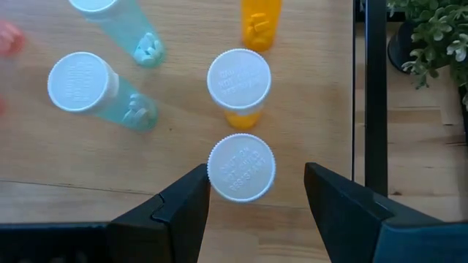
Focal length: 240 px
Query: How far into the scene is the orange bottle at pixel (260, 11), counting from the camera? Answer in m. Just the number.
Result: 0.128
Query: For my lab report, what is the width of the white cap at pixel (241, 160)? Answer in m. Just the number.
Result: 0.025
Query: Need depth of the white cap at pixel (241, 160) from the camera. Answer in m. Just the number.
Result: 0.089
